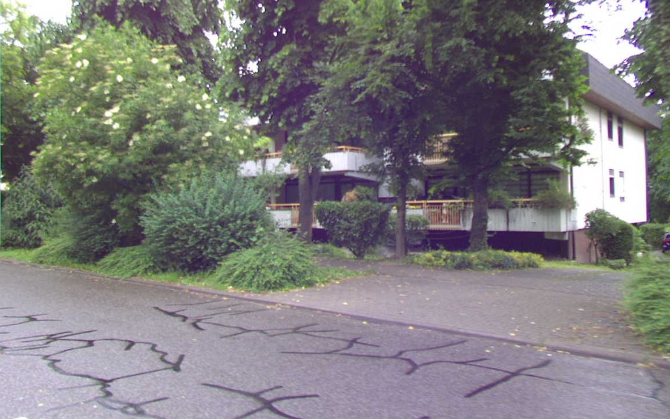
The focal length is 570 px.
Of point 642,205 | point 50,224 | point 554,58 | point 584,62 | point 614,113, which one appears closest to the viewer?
point 554,58

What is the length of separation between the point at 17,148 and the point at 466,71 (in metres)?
20.8

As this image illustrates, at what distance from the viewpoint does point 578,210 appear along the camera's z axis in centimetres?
2308

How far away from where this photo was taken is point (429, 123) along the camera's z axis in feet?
45.7

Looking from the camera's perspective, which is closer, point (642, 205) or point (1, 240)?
point (1, 240)

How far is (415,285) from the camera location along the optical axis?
35.8 feet

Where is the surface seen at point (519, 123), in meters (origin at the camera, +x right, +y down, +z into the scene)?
(5.10, -2.32, 15.94)

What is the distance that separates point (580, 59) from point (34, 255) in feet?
53.7

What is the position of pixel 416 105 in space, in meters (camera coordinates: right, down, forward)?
(1.98, -2.46, 13.96)

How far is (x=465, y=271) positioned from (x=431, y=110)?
12.8 ft

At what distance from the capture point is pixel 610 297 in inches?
381

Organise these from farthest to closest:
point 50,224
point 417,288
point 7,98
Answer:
point 7,98, point 50,224, point 417,288

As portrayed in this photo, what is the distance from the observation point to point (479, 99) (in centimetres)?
1449

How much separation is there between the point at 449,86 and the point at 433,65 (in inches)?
56.5

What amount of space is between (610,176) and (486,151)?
16.4 metres

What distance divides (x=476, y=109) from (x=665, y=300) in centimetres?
870

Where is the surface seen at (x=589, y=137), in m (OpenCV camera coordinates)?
(6.63, -1.83, 15.09)

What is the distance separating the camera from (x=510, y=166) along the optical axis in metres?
15.5

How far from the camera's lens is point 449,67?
1426 centimetres

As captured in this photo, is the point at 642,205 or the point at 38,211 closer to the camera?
the point at 38,211

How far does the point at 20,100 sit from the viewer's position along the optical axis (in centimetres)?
2173

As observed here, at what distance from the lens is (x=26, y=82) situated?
25383 mm

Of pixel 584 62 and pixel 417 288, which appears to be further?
pixel 584 62
